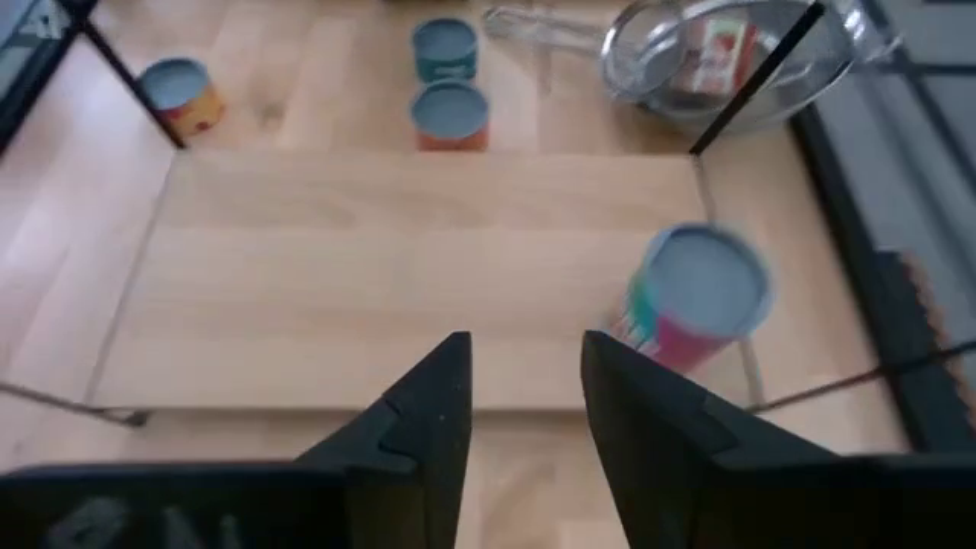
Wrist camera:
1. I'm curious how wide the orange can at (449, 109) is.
59 millimeters
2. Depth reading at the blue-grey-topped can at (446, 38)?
472 millimeters
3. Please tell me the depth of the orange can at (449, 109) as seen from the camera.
398 millimeters
